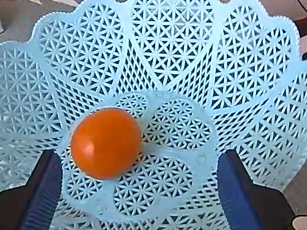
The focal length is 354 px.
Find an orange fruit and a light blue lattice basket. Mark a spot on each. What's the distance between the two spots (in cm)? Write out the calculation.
Orange fruit: at (106, 141), depth ≈ 18.7 cm
Light blue lattice basket: at (255, 50), depth ≈ 21.0 cm
Difference in the image plane ≈ 10.3 cm
Depth difference = 21.0 − 18.7 = 2.3 cm
Straight-line distance = √(difference in the image plane² + depth difference²) = √(10.3² + 2.3²) = 10.6 cm
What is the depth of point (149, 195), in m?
0.188
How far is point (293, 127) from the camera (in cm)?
15.1
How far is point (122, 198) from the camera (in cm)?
18.9
